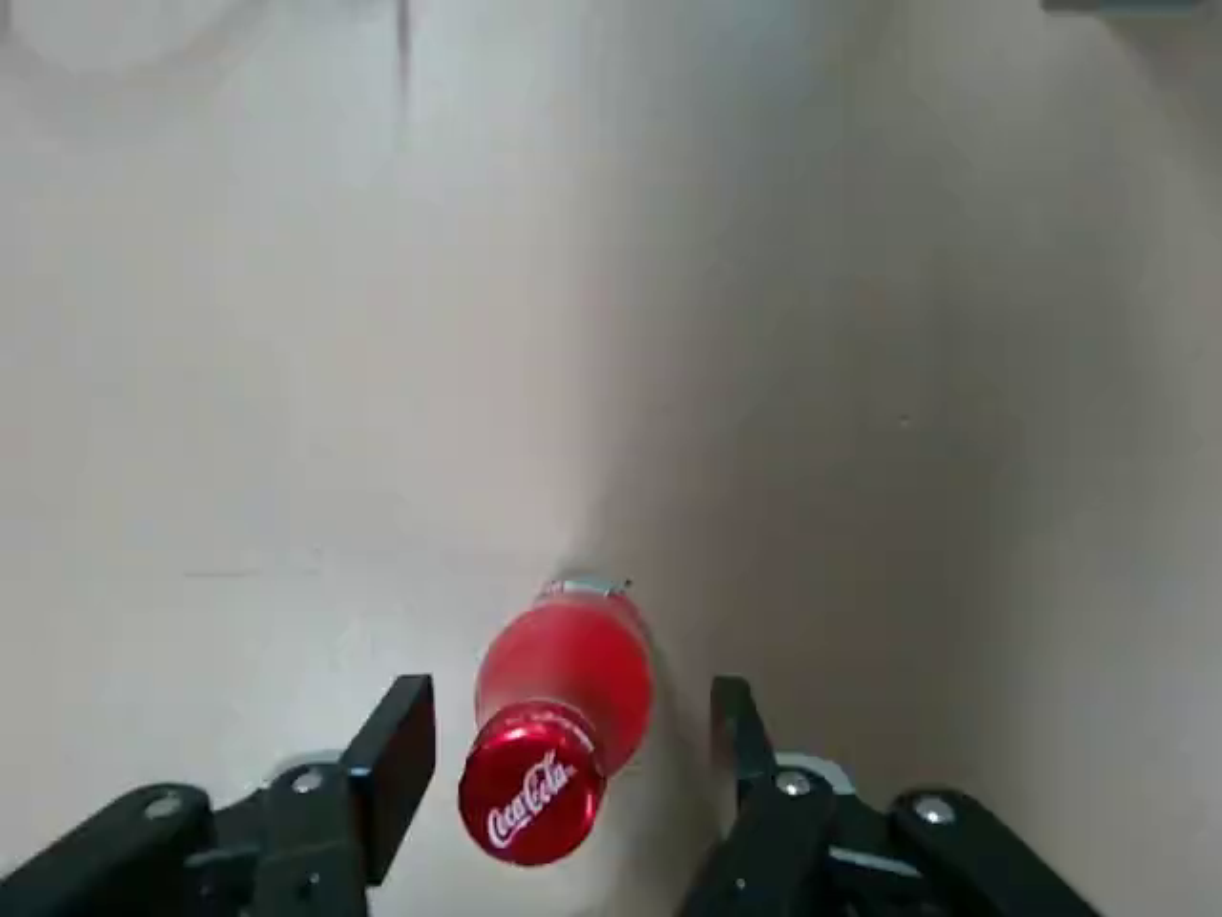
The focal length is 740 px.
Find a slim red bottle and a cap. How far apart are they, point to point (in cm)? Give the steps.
Slim red bottle: at (562, 686), depth ≈ 15.7 cm
Cap: at (531, 784), depth ≈ 13.8 cm
Offset across the image ≈ 1.4 cm
Depth offset = 15.7 - 13.8 = 1.9 cm
Total distance = √(offset across the image² + depth offset²) = √(1.4² + 1.9²) = 2.4 cm
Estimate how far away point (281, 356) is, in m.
0.330
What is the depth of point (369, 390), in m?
0.328
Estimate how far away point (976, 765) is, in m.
0.314
